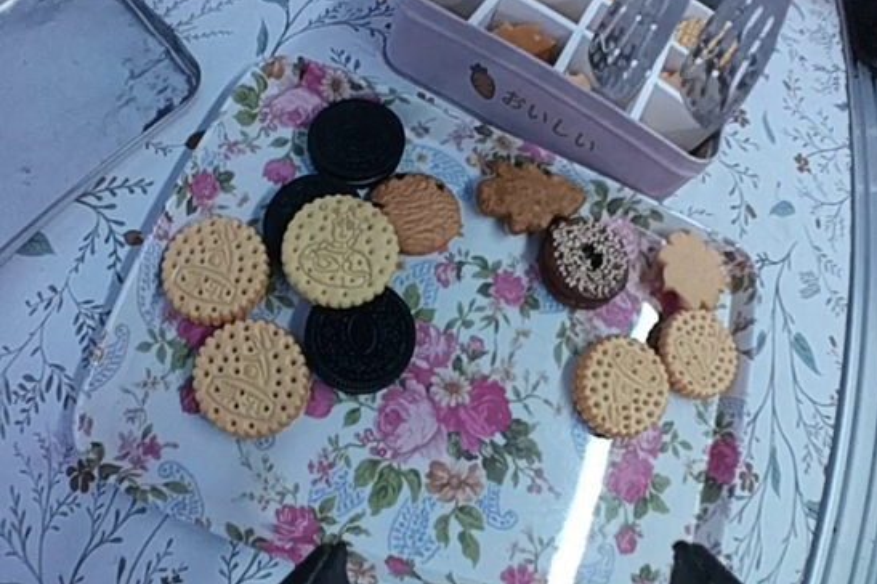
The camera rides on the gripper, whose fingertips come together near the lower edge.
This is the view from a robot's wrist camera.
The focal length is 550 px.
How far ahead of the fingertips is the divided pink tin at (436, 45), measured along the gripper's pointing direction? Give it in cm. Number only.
21.1

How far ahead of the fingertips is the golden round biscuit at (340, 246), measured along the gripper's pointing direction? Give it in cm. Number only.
13.8

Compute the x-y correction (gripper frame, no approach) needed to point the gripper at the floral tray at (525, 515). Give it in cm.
right by 0.6, then down by 9.6

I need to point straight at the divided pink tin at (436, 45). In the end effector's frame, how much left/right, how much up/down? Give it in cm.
left by 3.6, then up by 9.2

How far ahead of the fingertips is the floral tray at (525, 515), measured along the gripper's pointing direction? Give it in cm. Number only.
10.0

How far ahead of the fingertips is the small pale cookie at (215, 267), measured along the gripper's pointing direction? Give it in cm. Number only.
12.6

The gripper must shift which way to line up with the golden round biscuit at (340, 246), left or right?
left

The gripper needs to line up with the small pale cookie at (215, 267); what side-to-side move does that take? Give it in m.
left by 0.121

